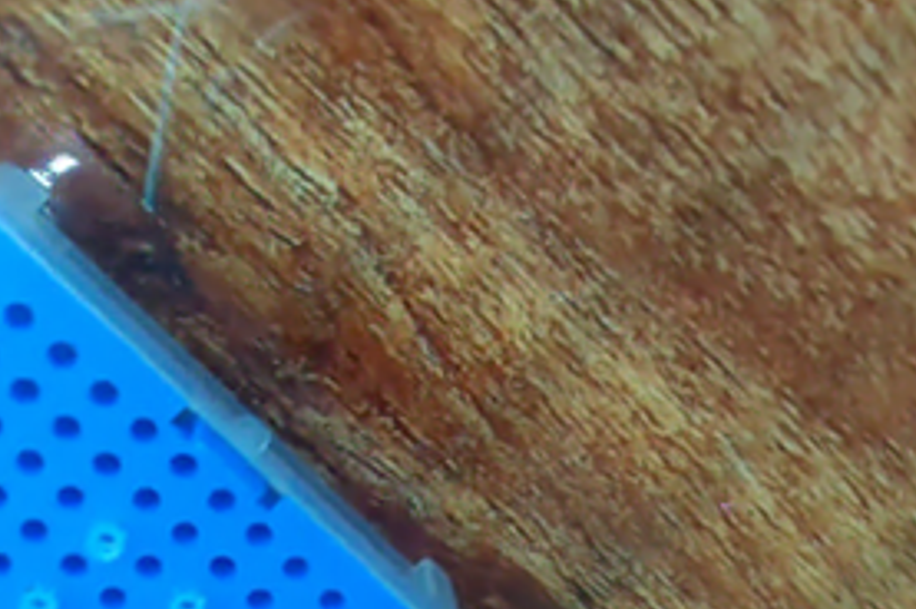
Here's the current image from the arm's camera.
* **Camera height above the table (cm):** 27
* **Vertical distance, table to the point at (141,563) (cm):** 3
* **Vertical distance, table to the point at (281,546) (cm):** 3
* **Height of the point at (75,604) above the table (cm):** 3
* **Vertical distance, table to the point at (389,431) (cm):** 0
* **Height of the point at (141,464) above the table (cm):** 3
